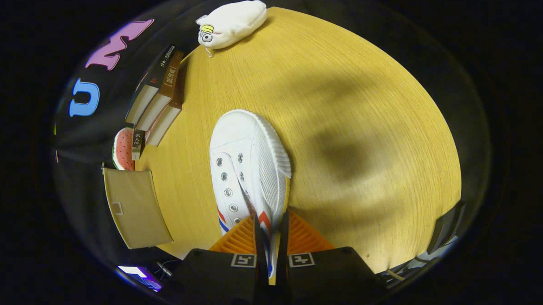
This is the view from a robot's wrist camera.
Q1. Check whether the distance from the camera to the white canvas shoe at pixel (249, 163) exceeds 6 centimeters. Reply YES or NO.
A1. YES.

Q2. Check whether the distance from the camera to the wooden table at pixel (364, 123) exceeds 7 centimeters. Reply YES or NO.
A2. YES.

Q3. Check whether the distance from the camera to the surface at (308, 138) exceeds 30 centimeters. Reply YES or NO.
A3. NO.

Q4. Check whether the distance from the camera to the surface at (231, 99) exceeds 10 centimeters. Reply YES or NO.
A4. YES.

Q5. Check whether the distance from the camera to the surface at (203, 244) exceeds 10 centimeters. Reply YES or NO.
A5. YES.

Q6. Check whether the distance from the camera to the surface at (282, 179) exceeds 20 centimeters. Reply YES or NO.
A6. NO.

